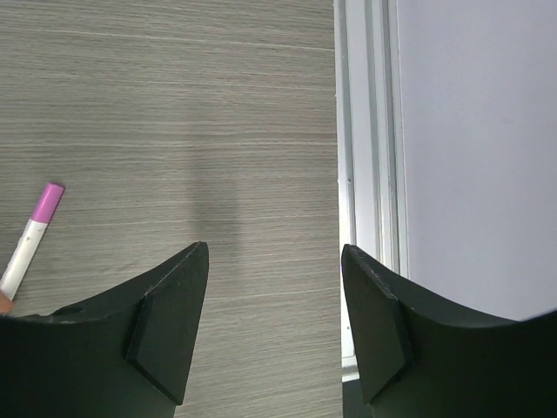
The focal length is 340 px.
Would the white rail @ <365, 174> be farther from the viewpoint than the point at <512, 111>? yes
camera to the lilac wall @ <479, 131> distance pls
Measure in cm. 28.5 cm
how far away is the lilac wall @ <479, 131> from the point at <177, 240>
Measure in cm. 27.1 cm
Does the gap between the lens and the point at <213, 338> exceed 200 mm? yes
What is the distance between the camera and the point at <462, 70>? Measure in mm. 298 mm
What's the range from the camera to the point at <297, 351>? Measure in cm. 31.7 cm
